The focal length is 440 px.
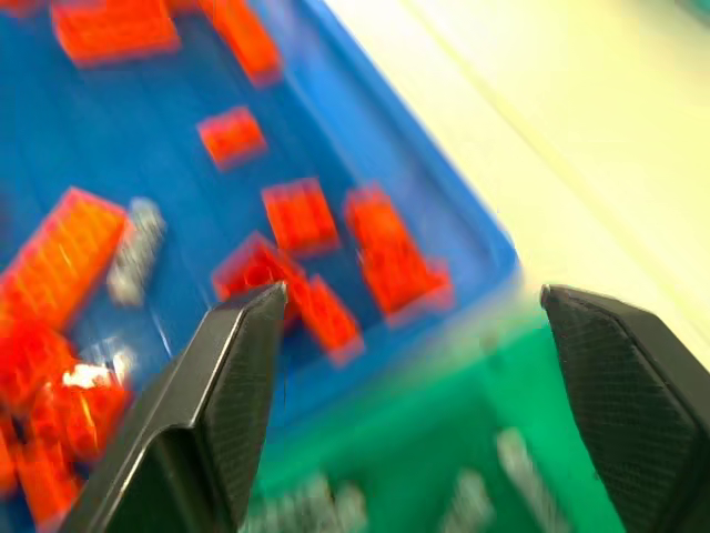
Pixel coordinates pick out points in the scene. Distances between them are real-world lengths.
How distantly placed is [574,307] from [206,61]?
0.27 metres

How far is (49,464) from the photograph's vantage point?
16.7 centimetres

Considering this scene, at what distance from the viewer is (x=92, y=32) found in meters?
0.26

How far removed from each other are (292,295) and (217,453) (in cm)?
14.4

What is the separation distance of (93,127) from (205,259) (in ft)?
0.35

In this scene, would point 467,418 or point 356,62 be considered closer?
point 467,418

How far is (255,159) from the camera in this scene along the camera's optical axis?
247 millimetres

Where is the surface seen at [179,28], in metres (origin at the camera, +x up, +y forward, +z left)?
(0.153, 0.280, 0.110)

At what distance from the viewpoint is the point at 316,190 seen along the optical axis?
238mm

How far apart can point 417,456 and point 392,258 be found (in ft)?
0.29

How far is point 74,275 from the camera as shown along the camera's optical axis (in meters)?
0.20

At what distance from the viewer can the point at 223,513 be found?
0.07 m

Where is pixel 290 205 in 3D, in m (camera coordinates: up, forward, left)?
(0.031, 0.229, 0.031)

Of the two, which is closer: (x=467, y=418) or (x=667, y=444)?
(x=667, y=444)

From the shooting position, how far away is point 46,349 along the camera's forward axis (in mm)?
187

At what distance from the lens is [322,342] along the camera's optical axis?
197 mm

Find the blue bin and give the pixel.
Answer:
(366,144)

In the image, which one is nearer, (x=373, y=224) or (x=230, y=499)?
(x=230, y=499)
